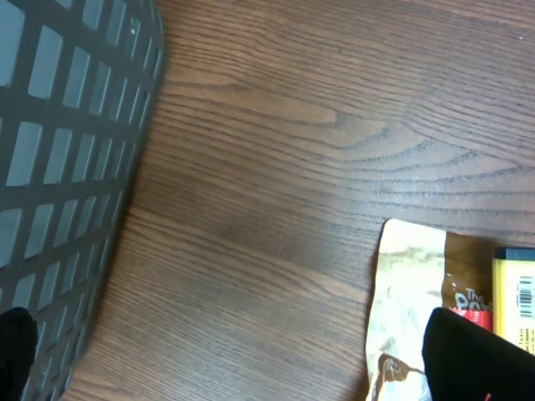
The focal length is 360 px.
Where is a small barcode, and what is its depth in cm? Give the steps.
Location: (526, 284)
Opposite edges: (526, 276), (526, 316)
Apparent size = 316 − 276 = 40 px
Actual size ≈ 2.5 cm
Distance = focal length × actual size ÷ apparent size = 360 × 2.5 ÷ 40 = 22.5 cm
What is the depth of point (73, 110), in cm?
16.3
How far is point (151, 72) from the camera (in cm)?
25.8
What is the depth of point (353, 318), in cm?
28.1
